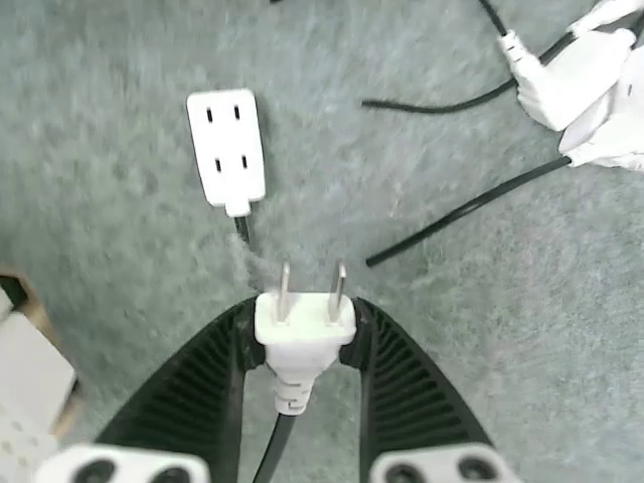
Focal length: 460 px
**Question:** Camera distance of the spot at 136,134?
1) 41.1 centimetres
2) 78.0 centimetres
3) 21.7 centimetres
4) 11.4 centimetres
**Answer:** 3

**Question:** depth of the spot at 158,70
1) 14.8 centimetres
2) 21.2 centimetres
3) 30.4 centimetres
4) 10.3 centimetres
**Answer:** 2

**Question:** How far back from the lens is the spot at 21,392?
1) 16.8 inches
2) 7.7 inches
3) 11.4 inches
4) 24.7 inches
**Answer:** 2

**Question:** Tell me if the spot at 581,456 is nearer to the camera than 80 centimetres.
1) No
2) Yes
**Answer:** 2

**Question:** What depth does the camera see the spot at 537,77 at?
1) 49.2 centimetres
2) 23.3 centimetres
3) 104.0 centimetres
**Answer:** 2

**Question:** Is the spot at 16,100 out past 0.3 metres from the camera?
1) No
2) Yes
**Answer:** 1

